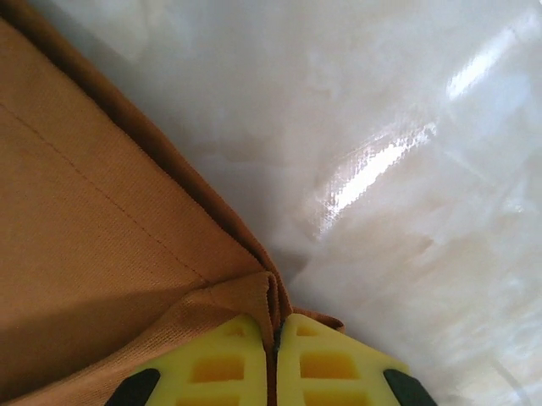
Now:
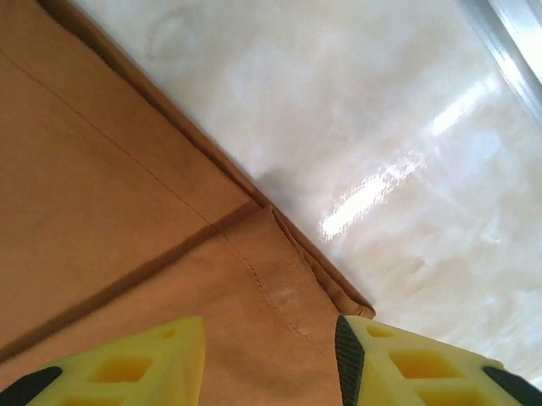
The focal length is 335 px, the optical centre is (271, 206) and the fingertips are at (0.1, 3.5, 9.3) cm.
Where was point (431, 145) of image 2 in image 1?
[439, 96]
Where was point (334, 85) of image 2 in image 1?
[307, 21]
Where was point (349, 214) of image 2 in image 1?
[339, 187]
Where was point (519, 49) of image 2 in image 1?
out of view
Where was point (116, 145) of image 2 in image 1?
[27, 126]
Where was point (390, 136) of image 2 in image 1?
[385, 87]
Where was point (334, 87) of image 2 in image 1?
[307, 24]
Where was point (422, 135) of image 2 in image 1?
[426, 85]
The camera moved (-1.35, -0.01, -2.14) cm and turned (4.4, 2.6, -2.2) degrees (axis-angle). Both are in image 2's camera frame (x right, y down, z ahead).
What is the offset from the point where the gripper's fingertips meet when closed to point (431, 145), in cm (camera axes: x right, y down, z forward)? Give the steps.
In image 1: (439, 96)
Lens distortion: small
Without the rotation = (439, 96) rotated by (-4.4, -2.6, 2.2) degrees = (421, 132)
Disparity in y = 132 - 145 = -13 px
Pixels from centre = 132 - 206 = -74 px
Depth = (focal length × move down - pixels from centre × move ahead) / disparity = (335 × (-0.01) - (-74) × (-2.14)) / (-13) = (-3.35 - 158.36) / (-13) = -161.71 / (-13) = 12.4 cm
Right of the camera = (x - centre x) × depth / focal length = (431 - 271) × 12.4 / 335 = 5.9 cm
Down from the camera = (y - centre y) × depth / focal length = (145 - 206) × 12.4 / 335 = -2.3 cm
From the fingertips = (right, down, depth) - fingertips = (5.9, -2.3, 12.4) - (0.1, 3.5, 9.3) = (5.8, -5.8, 3.1) cm
Would the fingertips close on that exact spot? no
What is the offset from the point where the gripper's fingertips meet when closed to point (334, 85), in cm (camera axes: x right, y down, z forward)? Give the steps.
In image 1: (307, 21)
Lens distortion: small
Without the rotation = (307, 21) rotated by (-4.4, -2.6, 2.2) degrees = (297, 55)
Disparity in x = 297 - 334 = -37 px
Pixels from centre = 297 - 271 = 26 px
Depth = (focal length × move right - pixels from centre × move ahead) / disparity = (335 × (-1.35) - 26 × (-2.14)) / (-37) = (-452.25 - (-55.64)) / (-37) = -396.61 / (-37) = 10.7 cm
Right of the camera = (x - centre x) × depth / focal length = (334 - 271) × 10.7 / 335 = 2.0 cm
Down from the camera = (y - centre y) × depth / focal length = (85 - 206) × 10.7 / 335 = -3.9 cm
From the fingertips = (right, down, depth) - fingertips = (2.0, -3.9, 10.7) - (0.1, 3.5, 9.3) = (1.9, -7.4, 1.4) cm
Would the fingertips close on that exact spot? no
